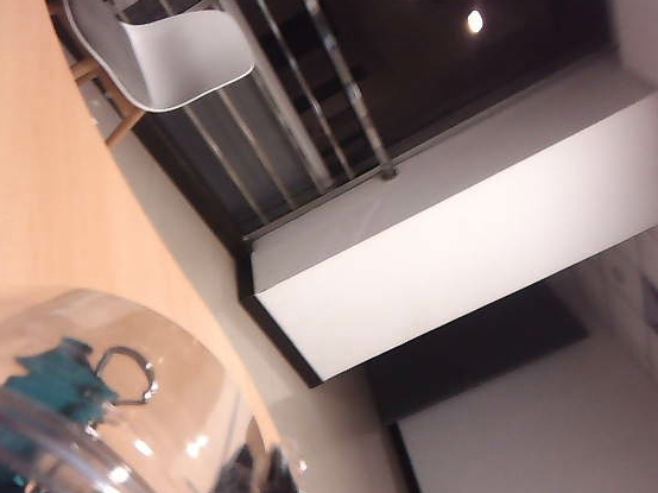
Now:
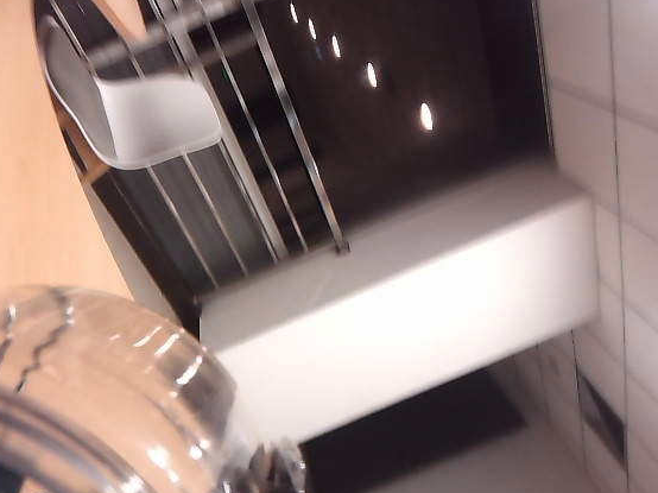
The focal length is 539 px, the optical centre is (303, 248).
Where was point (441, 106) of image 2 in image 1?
[489, 6]
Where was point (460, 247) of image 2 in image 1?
[515, 161]
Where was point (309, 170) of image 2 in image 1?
[349, 92]
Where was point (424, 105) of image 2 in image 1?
[473, 9]
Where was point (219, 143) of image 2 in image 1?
[252, 73]
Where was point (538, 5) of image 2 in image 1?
out of view
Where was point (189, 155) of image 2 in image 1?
[224, 89]
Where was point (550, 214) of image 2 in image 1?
[614, 116]
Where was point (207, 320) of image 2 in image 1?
[258, 255]
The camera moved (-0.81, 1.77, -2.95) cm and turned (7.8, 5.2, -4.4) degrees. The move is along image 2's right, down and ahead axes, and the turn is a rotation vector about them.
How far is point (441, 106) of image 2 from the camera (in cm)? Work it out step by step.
In image 1: (489, 6)
Lens distortion: small
With the camera's turn undone = (489, 6) rotated by (-7.8, -5.2, 4.4) degrees = (442, 106)
Parallax in x = 442 - 441 = 1 px, too small to triangulate
Depth by eye ≈ 306.8 cm
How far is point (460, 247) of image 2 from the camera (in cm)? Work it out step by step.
In image 1: (515, 161)
Lens distortion: small
With the camera's turn undone = (515, 161) rotated by (-7.8, -5.2, 4.4) degrees = (461, 251)
Parallax in y = 251 - 247 = 4 px, too small to triangulate
Depth by eye ≈ 290.3 cm
